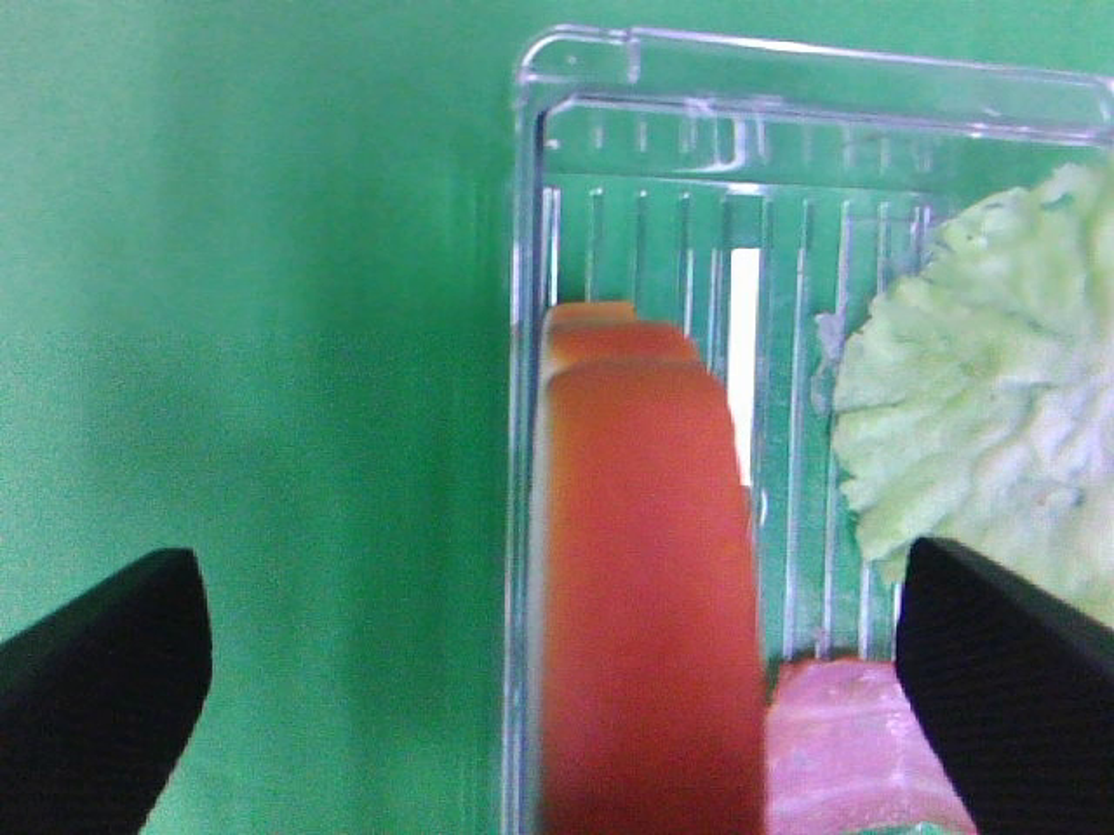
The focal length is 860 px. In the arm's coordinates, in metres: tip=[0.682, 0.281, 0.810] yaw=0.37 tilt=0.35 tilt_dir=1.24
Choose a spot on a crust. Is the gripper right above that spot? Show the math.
Crust: pixel (646, 574)
Spot straight below the gripper: (553, 605)
Error right in the image ≈ -0.003 m
Error up in the image ≈ 0.018 m
Image right, in the arm's axes = (cos(yaw), sin(yaw)) = (cos(0.37), sin(0.37)) = (0.932, 0.362)
Image up, in the arm's axes = (-sin(yaw), cos(yaw)) = (-0.362, 0.932)
Move = error right × image right + error up × image up = -0.003 × (0.932, 0.362) + 0.018 × (-0.362, 0.932) = (-0.009, 0.016) m
Target = tip + move = (0.682, 0.281) + (-0.009, 0.016) = (0.673, 0.297) m
Length of the move = √((-0.009)² + 0.016²) = 0.018 m
Lined up (within 0.02 m)? 0.018 < 0.02, so yes
